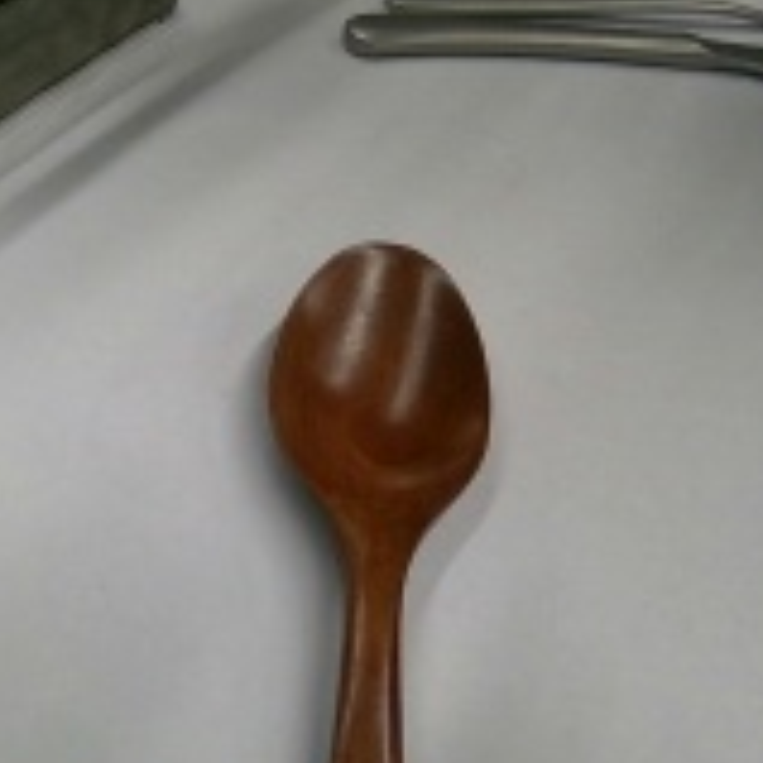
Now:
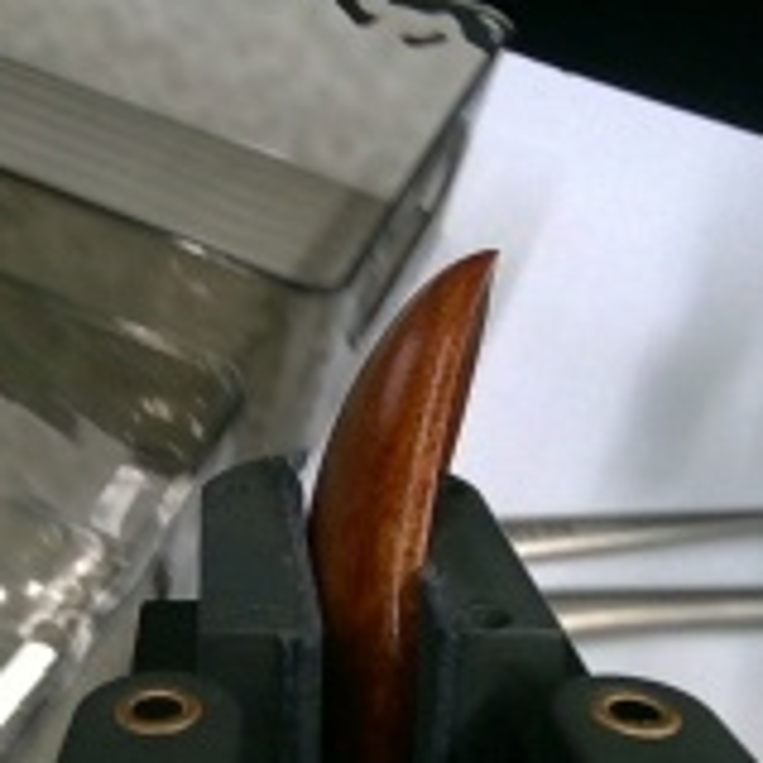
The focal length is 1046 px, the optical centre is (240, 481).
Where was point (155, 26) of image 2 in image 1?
out of view
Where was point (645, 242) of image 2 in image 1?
out of view
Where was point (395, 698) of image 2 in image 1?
out of view
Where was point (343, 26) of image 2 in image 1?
out of view
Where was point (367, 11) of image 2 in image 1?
out of view
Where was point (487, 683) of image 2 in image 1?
on the gripper
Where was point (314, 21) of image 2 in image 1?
out of view
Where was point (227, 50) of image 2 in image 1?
out of view
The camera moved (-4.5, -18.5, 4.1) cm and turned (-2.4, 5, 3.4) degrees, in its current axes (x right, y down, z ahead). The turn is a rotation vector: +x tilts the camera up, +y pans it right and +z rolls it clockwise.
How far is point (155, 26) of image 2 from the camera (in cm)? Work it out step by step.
Match in image 1: out of view, so can't triangulate
Estimated depth ≈ 36.6 cm
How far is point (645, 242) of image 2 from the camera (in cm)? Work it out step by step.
Match in image 1: out of view, so can't triangulate
Estimated depth ≈ 37.6 cm
